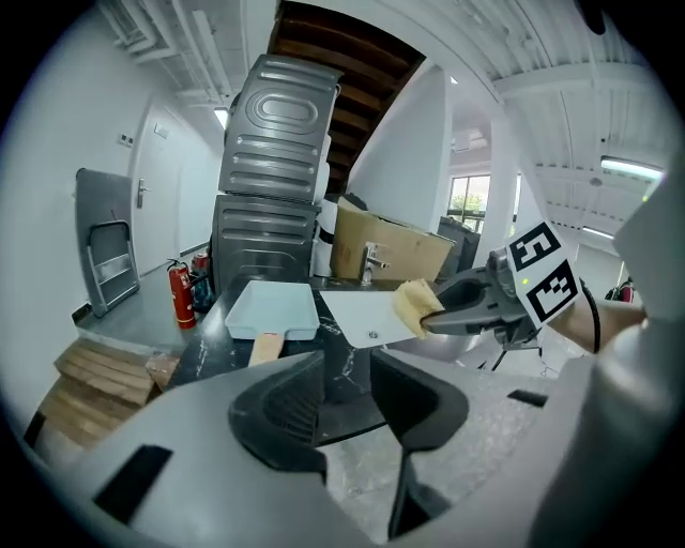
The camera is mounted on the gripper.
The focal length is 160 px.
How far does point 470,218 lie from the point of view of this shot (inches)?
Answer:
203.4 in from the camera.
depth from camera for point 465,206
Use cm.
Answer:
Approximately 523.5 cm.
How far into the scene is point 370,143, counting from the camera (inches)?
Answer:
The camera is 72.7 in from point 370,143.
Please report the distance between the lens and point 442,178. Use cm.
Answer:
I'd estimate 98.7 cm.
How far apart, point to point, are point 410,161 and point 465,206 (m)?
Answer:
6.005 m or so.
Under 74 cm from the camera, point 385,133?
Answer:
nope
